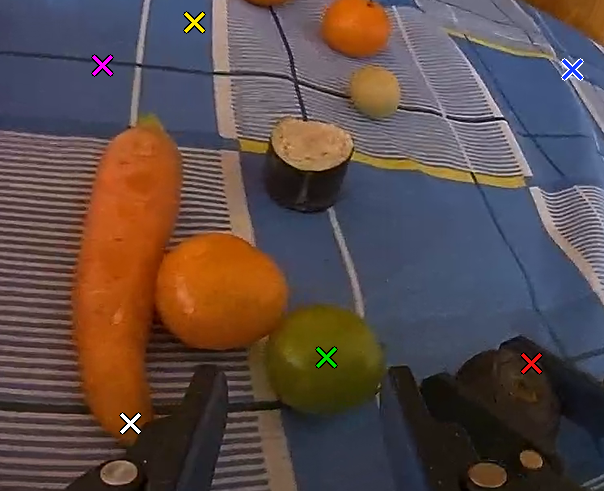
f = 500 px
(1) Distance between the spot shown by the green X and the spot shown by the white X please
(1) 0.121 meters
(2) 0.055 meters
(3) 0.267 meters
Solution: (2) 0.055 meters
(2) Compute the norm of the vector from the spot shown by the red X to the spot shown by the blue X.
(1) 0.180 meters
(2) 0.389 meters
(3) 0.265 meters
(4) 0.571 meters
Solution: (2) 0.389 meters
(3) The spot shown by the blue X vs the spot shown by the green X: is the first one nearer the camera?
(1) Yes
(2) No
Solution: (2) No
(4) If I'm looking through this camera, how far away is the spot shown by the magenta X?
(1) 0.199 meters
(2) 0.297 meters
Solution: (1) 0.199 meters
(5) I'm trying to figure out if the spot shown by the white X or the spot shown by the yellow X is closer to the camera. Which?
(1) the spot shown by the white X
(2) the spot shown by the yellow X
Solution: (1) the spot shown by the white X
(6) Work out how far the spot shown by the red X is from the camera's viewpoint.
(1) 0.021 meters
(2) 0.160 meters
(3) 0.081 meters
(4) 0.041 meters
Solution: (2) 0.160 meters
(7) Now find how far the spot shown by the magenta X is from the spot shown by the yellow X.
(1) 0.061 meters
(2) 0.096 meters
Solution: (1) 0.061 meters
